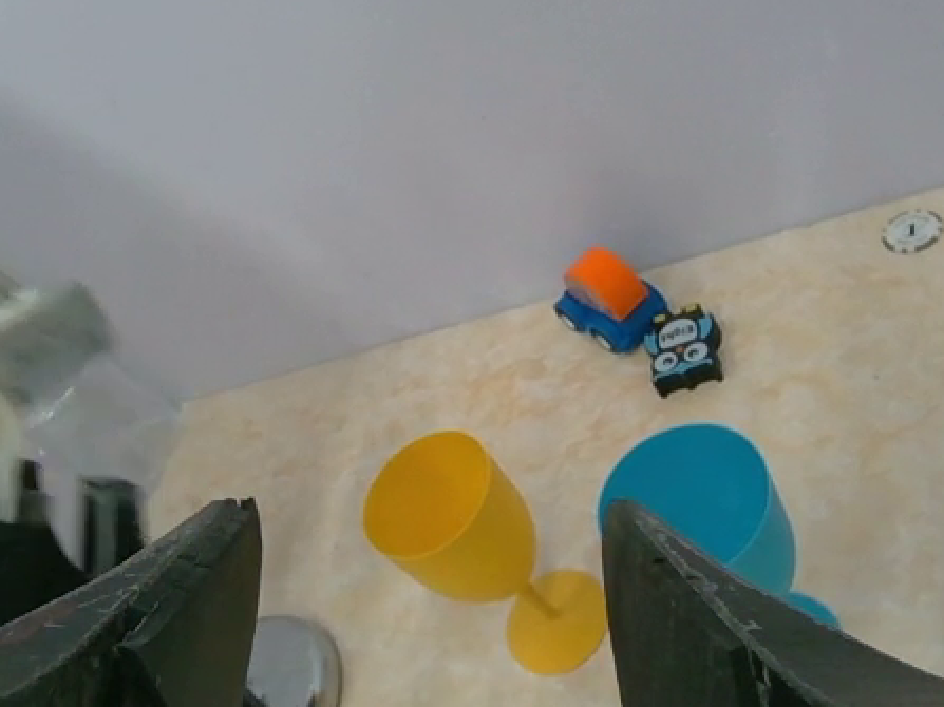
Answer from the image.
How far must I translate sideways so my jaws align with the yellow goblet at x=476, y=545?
Right 1.9cm

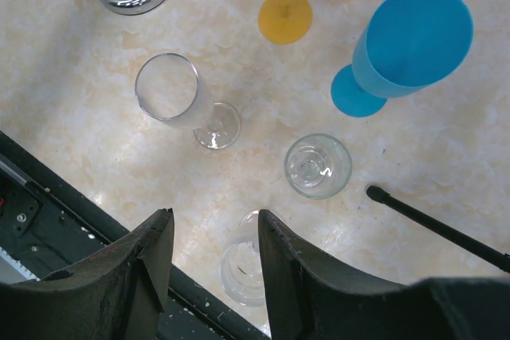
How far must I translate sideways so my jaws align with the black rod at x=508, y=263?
Right 25.1cm

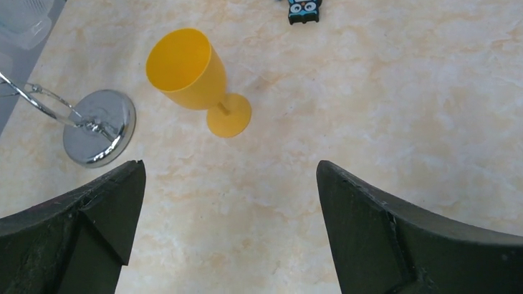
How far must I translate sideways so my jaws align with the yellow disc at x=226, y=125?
Left 1.1cm

